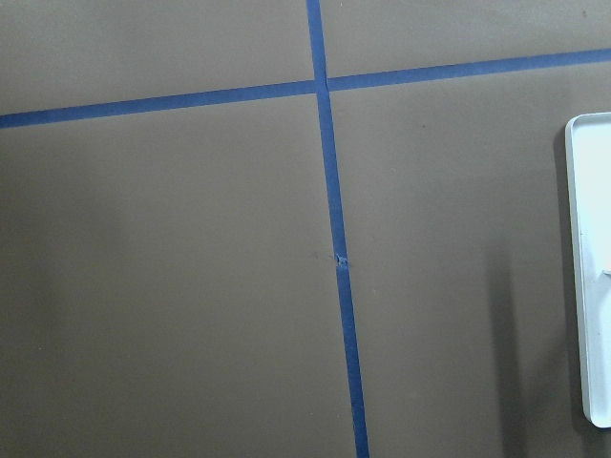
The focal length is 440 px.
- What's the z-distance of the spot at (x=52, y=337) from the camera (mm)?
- around 338 mm
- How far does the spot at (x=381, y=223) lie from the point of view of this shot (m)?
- around 0.339 m
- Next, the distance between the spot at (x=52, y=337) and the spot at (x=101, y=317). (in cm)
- around 4.1 cm
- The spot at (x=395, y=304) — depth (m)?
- around 0.342 m
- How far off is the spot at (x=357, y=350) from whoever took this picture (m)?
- around 0.344 m
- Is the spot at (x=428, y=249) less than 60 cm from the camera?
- yes
